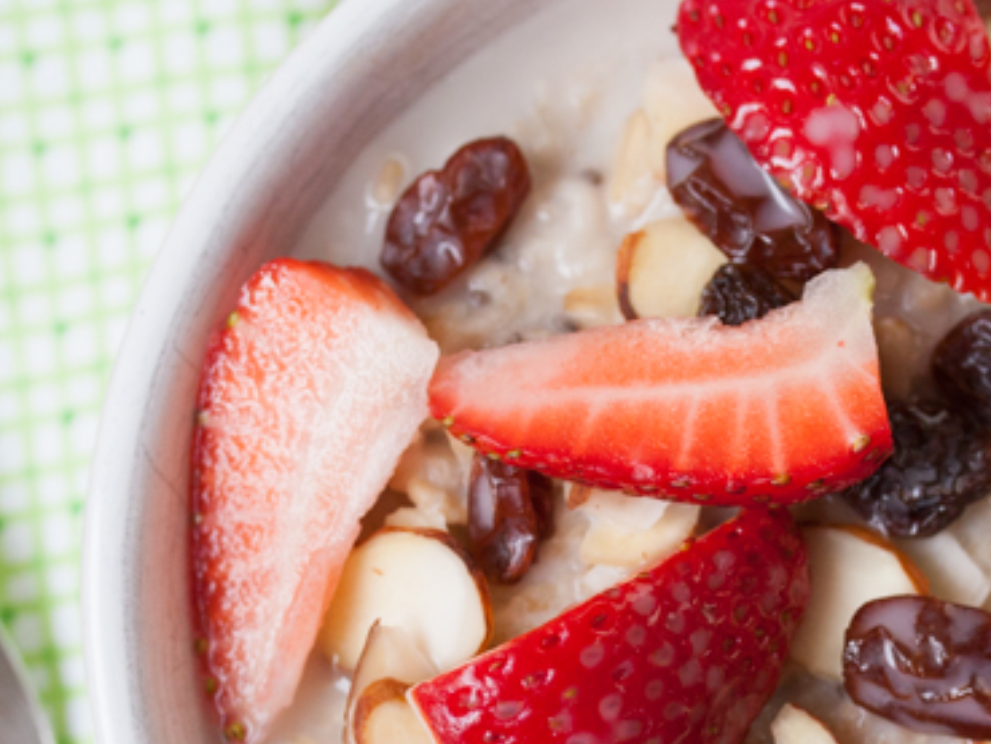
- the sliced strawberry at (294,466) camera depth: 16 cm.
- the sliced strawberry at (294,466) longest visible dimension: 3 cm.
